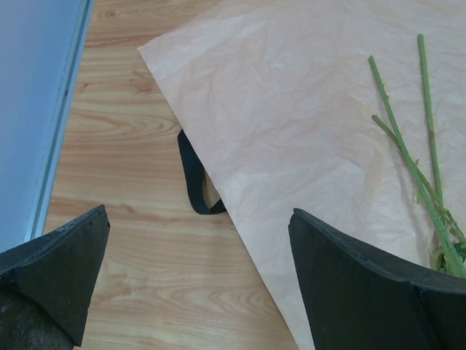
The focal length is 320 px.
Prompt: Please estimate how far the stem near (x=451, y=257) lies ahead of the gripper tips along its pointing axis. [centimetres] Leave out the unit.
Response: 4.5

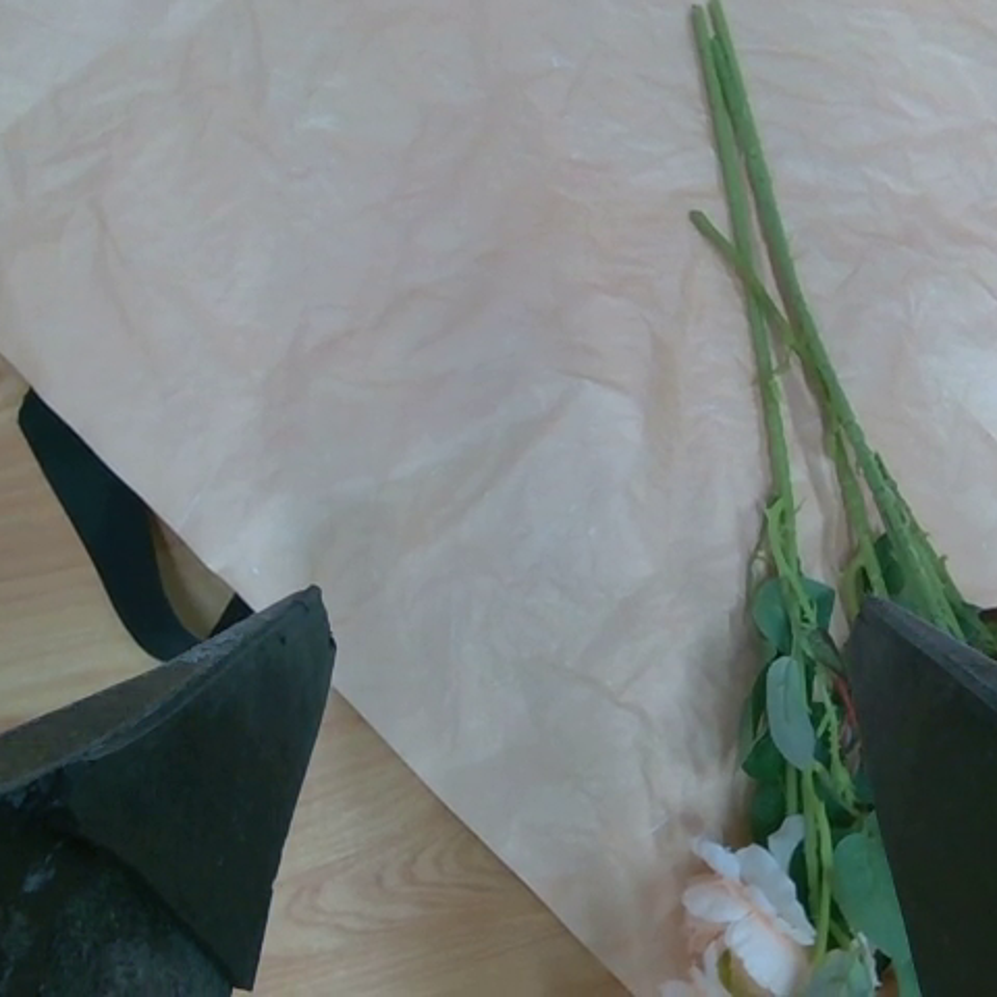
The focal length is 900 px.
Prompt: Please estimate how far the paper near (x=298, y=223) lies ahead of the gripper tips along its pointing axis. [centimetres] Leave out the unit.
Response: 21.3

